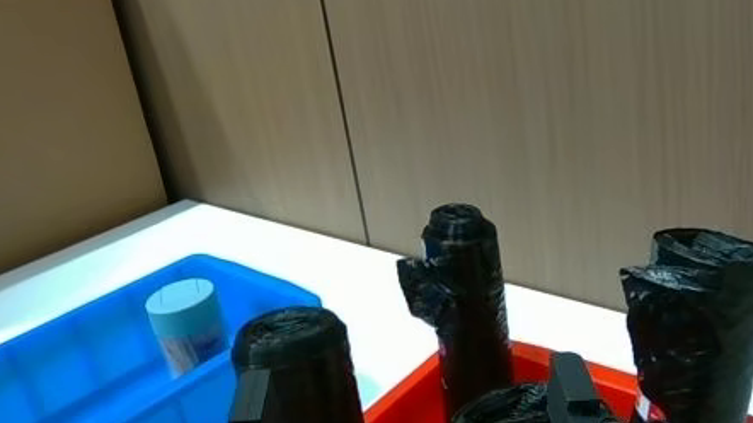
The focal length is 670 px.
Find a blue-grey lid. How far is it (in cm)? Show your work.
Pixel: (181, 307)
Endpoints: (149, 318), (217, 303)
Apparent size = sqrt((217 - 149)**2 + (318 - 303)**2) = 70 px
True size ~ 4.7 cm
Depth = focal length * true size / apparent size = 670 * 4.7 / 70 = 45.0 cm
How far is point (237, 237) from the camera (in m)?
0.810
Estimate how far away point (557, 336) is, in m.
0.517
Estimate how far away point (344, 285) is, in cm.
65.0
